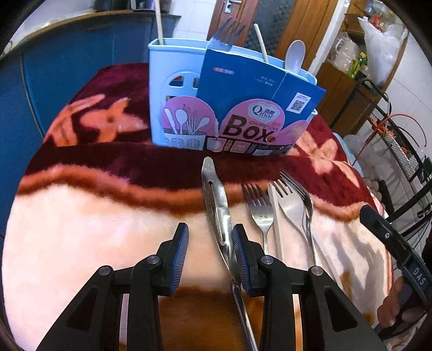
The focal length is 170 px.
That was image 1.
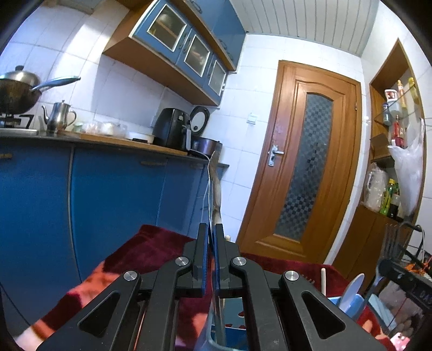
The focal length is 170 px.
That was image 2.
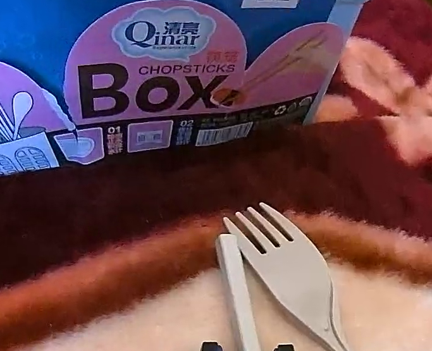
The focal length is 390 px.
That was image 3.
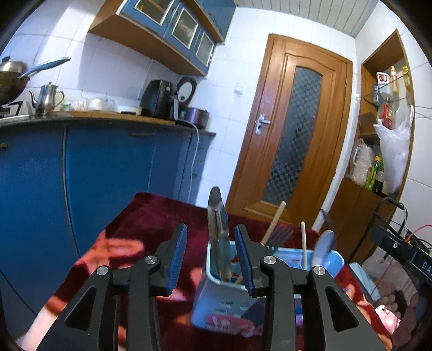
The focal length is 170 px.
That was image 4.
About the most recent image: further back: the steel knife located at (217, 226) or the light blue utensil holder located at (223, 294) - the steel knife
